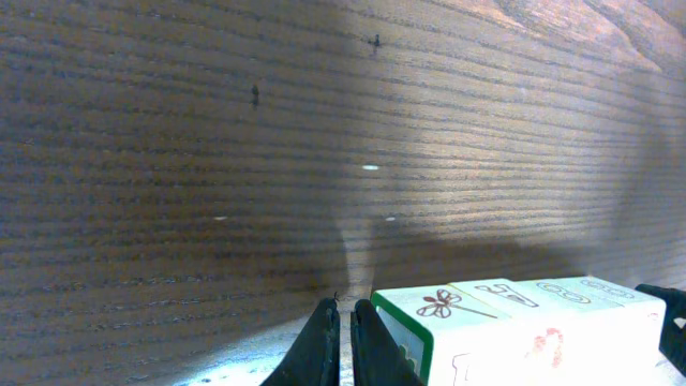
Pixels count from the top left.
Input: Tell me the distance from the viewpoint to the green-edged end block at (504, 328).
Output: 94 millimeters
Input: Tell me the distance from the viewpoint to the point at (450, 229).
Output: 122 millimeters
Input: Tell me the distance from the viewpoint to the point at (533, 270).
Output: 146 millimeters
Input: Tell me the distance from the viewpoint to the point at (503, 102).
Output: 126 millimeters
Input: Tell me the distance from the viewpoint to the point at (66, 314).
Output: 75 millimeters
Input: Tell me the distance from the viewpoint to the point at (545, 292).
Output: 129 millimeters
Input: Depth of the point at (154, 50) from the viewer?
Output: 76 millimeters
